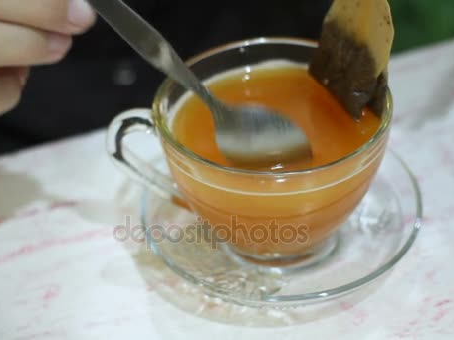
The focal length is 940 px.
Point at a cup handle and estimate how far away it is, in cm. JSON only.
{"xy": [131, 158], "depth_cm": 38.7}
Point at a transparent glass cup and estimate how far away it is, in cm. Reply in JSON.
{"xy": [246, 193], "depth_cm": 34.0}
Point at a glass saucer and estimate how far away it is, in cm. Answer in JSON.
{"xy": [297, 282], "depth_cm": 36.3}
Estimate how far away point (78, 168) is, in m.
0.43
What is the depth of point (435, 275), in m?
0.36
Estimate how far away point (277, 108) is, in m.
0.39
